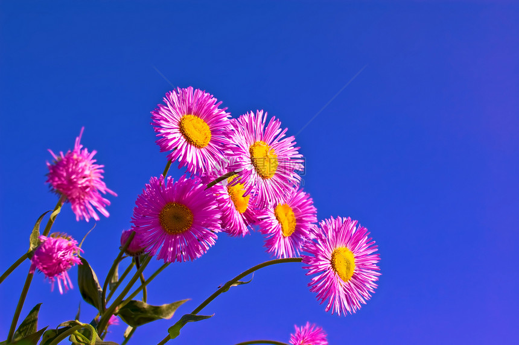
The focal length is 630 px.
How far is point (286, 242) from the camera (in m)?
0.277
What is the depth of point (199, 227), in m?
0.241
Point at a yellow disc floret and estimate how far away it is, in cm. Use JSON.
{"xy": [264, 159], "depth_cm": 24.9}
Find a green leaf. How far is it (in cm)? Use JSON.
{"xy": [146, 312], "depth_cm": 24.9}
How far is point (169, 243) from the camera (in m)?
0.241
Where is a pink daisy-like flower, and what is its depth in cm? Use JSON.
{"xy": [341, 265], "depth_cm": 26.1}
